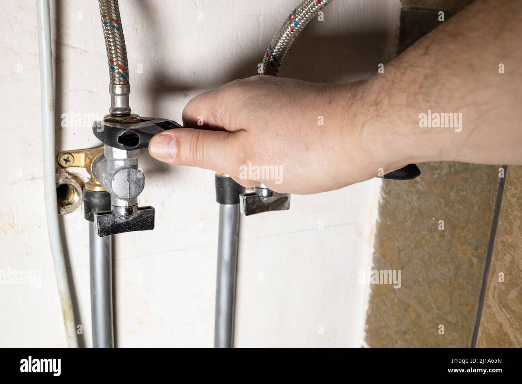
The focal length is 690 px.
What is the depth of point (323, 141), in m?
0.412
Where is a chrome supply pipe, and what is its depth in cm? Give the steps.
Pixel: (226, 260)
Edges: (223, 347), (228, 176)
Size in the image = √((228 - 223)² + (347 - 176)²) = 171 px
True size ≈ 12.8 cm
Depth = focal length · true size / size in the image = 690 · 12.8 / 171 = 51.6 cm
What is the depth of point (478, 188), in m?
0.509
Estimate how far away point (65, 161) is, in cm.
46.7
